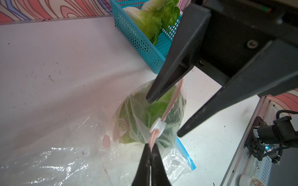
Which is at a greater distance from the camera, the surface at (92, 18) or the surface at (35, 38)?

the surface at (92, 18)

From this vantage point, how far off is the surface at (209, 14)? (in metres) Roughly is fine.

0.08 meters

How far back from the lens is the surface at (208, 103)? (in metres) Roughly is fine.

0.08 meters

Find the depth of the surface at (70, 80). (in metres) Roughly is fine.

0.29 meters

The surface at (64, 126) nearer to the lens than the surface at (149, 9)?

yep

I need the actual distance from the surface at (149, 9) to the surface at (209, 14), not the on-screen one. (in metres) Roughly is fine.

0.43 meters

